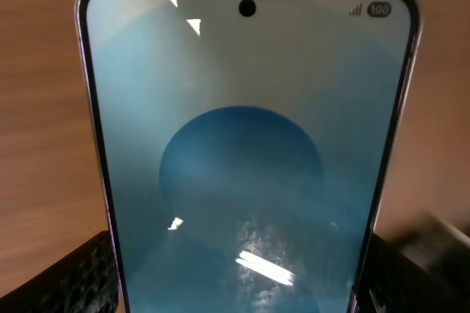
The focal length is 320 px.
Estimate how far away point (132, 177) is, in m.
0.08
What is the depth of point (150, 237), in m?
0.08
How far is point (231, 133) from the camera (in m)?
0.07
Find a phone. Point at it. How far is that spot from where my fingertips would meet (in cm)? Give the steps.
Where the fingertips would meet: at (235, 249), depth ≈ 9.5 cm
Phone: at (248, 69), depth ≈ 7.0 cm
Ahead = object depth - fingertip depth = 7.0 - 9.5 = -2.5 cm
Right of the fingertips ≈ 0.3 cm
Down from the fingertips ≈ -4.8 cm
Total distance = √(ahead² + right² + down²) = √((-2.5)² + 0.3² + (-4.8)²) = 5.4 cm
